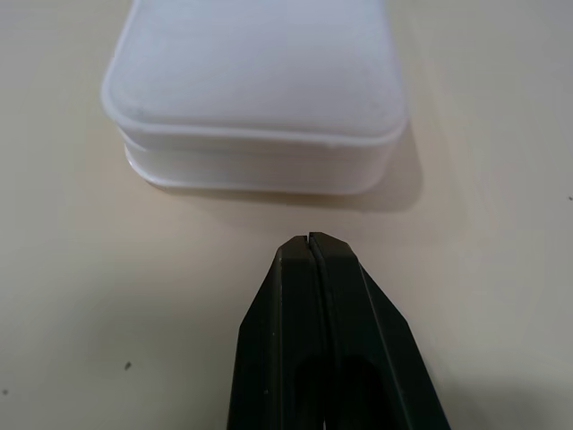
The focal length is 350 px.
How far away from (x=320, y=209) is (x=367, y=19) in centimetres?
5.9

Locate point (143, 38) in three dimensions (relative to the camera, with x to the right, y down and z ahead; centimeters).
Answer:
(-3.7, -4.7, 9.4)

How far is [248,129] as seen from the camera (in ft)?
0.273

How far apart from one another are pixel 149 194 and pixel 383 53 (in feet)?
0.260

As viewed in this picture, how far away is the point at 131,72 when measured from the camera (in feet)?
0.290

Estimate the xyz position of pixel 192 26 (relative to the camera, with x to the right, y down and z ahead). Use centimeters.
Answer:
(-2.5, -5.3, 9.8)

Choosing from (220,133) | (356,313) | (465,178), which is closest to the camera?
(356,313)

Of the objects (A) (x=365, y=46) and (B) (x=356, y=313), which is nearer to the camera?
(B) (x=356, y=313)

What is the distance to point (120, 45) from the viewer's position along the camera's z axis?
94 mm

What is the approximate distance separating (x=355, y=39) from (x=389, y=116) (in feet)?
0.095

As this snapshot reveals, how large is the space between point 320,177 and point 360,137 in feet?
0.061

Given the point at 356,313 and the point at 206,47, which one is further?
the point at 206,47

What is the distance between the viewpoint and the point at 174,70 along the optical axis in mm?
89

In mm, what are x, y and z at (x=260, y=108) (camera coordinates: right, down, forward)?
(-5, -25, 84)

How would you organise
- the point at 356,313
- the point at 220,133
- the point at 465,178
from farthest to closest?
1. the point at 465,178
2. the point at 220,133
3. the point at 356,313

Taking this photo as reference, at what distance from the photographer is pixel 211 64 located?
9.1 cm

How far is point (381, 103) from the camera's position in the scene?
8.9cm

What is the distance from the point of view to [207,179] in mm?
103

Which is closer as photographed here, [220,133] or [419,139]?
[220,133]

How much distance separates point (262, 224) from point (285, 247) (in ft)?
0.087

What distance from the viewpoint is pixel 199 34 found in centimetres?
9.6

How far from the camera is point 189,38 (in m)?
0.095
